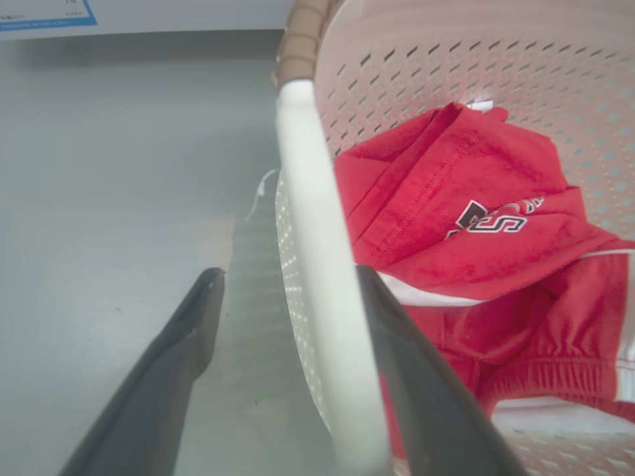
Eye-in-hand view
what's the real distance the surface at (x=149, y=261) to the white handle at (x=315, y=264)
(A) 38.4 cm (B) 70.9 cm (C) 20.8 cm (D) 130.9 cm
C
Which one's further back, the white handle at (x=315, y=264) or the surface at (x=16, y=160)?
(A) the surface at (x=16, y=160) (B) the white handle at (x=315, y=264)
A
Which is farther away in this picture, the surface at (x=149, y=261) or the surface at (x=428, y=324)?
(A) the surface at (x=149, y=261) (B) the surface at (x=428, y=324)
A
